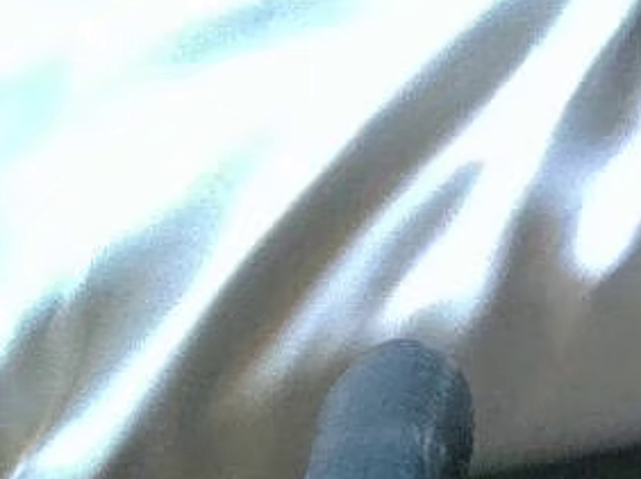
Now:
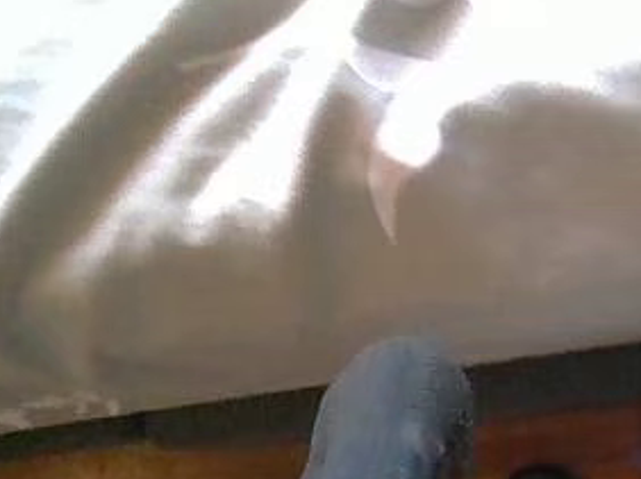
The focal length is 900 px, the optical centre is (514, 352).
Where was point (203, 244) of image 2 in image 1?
hidden
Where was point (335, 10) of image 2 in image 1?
[505, 126]
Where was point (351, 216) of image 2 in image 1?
[528, 328]
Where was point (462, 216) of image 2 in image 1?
[637, 324]
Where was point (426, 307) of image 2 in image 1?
[591, 413]
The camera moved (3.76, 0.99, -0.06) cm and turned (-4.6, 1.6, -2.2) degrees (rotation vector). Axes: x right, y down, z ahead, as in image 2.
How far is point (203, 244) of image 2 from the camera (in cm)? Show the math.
In image 1: hidden, so can't triangulate
Estimated depth ≈ 22.1 cm
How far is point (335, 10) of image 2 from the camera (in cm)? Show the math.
In image 1: (505, 126)
Lens distortion: small
With the camera's turn undone = (505, 126) rotated by (4.6, -1.6, 2.2) degrees = (490, 47)
Disparity in x = 490 - 335 = 155 px
Pixels from centre = 490 - 514 = -24 px
Depth = (focal length * move right - pixels from centre * move ahead) / disparity = (900 * 3.76 - (-24) * (-0.06)) / 155 = (3384 - 1.44) / 155 = 3382.56 / 155 = 21.8 cm
